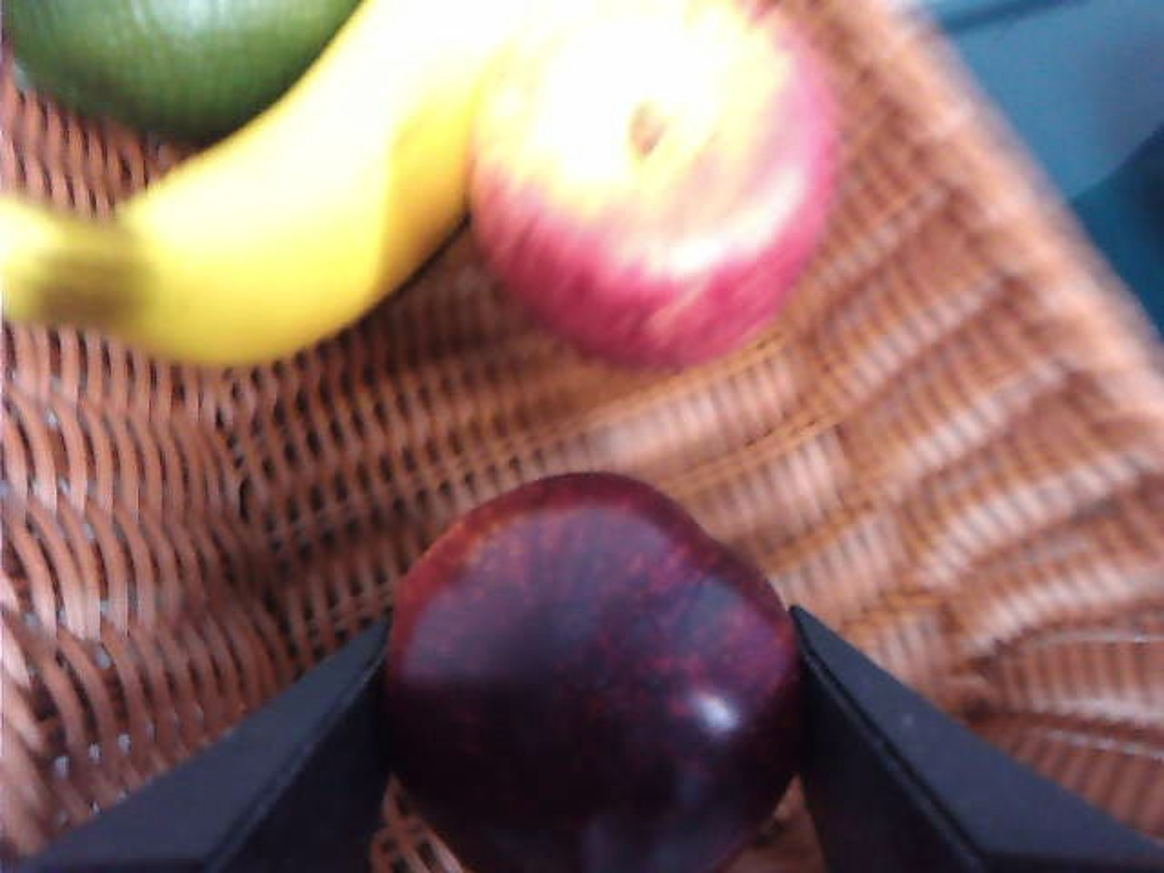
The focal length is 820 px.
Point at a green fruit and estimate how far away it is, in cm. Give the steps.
Pixel: (175, 68)
Opposite edges: (20, 70), (304, 70)
Apparent span = 304 − 20 = 284 px
Physical span ≈ 6.2 cm
Distance from the camera = focal length × physical span ÷ apparent span = 820 × 6.2 ÷ 284 = 17.9 cm
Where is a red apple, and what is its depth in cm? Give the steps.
Pixel: (652, 177)
Opposite edges: (471, 182), (832, 182)
Apparent span = 832 − 471 = 361 px
Physical span ≈ 6.5 cm
Distance from the camera = focal length × physical span ÷ apparent span = 820 × 6.5 ÷ 361 = 14.8 cm
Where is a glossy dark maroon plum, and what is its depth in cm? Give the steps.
Pixel: (595, 673)
Opposite edges: (386, 672), (797, 672)
Apparent span = 797 − 386 = 411 px
Physical span ≈ 5.0 cm
Distance from the camera = focal length × physical span ÷ apparent span = 820 × 5.0 ÷ 411 = 10.0 cm
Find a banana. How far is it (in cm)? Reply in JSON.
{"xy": [288, 226], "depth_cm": 14.9}
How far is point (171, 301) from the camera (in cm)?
13.2
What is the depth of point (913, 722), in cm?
8.8
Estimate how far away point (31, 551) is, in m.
0.129
